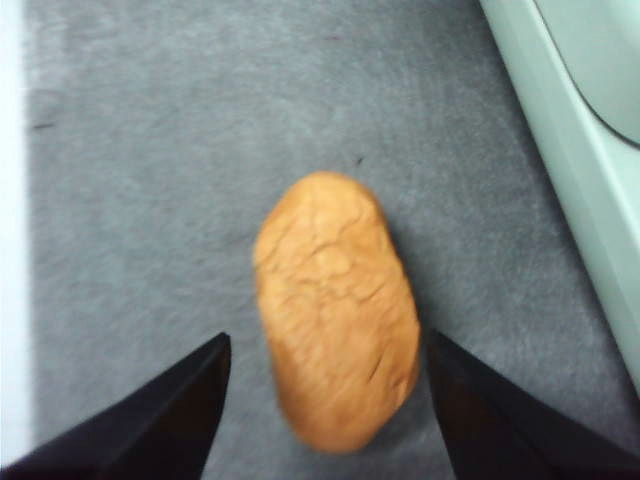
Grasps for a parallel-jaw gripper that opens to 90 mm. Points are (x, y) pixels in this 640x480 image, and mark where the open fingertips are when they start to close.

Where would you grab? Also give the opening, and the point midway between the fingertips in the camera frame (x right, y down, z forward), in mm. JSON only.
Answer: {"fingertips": [[236, 333], [424, 288]], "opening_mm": 71, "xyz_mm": [2, 27, 167]}

